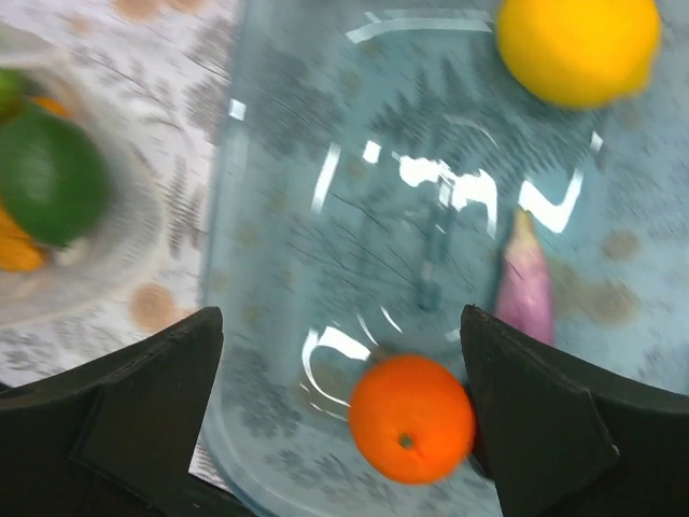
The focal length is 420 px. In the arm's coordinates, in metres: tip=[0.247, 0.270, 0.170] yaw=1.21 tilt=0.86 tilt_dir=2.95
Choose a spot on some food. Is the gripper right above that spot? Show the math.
Food: at (412, 422)
Going straight down, the gripper lands at: (383, 284)
Gap right in the image ≈ 0.022 m
Gap up in the image ≈ -0.071 m
Image right, in the arm's axes = (cos(yaw), sin(yaw)) = (cos(1.21), sin(1.21)) = (0.353, 0.936)
Image up, in the arm's axes = (-sin(yaw), cos(yaw)) = (-0.936, 0.353)
Move = gap right × image right + gap up × image up = 0.022 × (0.353, 0.936) + (-0.071) × (-0.936, 0.353) = (0.074, -0.004) m
Target = tip + move = (0.247, 0.270) + (0.074, -0.004) = (0.321, 0.266) m
Distance to move = √(0.074² + (-0.004)²) = 0.074 m
Lined up (within 0.02 m)? 0.074 ≥ 0.02, so no
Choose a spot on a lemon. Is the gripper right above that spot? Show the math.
Lemon: at (582, 54)
Going straight down, the gripper lands at: (383, 284)
Gap right in the image ≈ 0.107 m
Gap up in the image ≈ 0.125 m
Image right, in the arm's axes = (cos(yaw), sin(yaw)) = (cos(1.21), sin(1.21)) = (0.353, 0.936)
Image up, in the arm's axes = (-sin(yaw), cos(yaw)) = (-0.936, 0.353)
Move = gap right × image right + gap up × image up = 0.107 × (0.353, 0.936) + 0.125 × (-0.936, 0.353) = (-0.079, 0.144) m
Target = tip + move = (0.247, 0.270) + (-0.079, 0.144) = (0.168, 0.414) m
Distance to move = √((-0.079)² + 0.144²) = 0.164 m
Lined up (within 0.02 m)? 0.164 ≥ 0.02, so no
